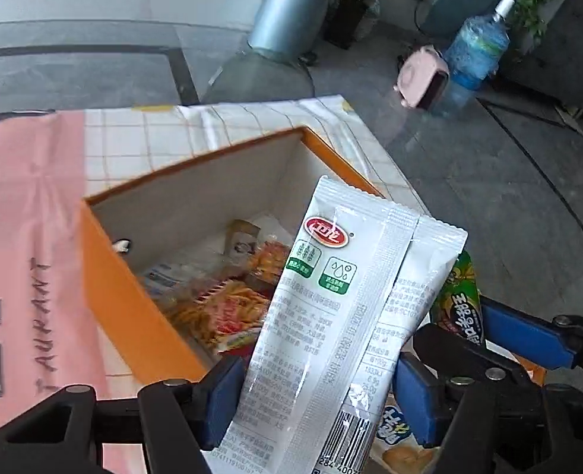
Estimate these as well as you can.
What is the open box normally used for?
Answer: It is normally used for holding or carrying things.
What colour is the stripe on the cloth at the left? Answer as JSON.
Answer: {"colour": "pink"}
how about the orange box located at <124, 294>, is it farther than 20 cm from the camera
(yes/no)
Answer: yes
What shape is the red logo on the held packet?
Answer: A small oval.
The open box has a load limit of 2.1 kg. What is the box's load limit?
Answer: The box's load limit is 2.1 kg.
